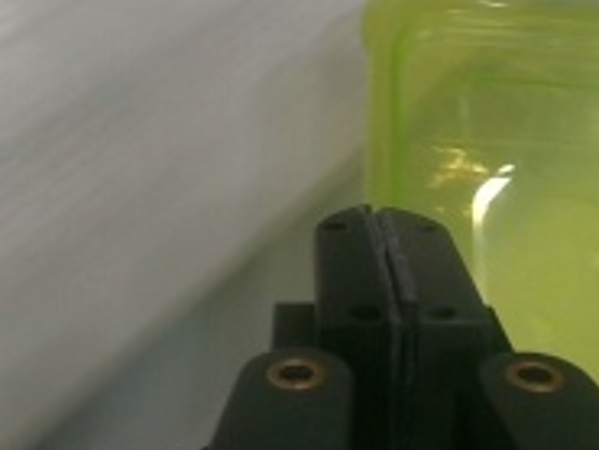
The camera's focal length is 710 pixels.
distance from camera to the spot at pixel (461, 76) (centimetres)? 20.1 cm
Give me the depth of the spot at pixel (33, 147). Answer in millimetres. 205 mm
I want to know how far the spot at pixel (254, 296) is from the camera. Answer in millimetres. 198 mm
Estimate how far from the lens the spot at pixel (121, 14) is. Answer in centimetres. 23.0 cm
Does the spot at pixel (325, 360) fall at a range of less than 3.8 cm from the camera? no
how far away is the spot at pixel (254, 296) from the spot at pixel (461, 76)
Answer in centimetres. 8.5 cm
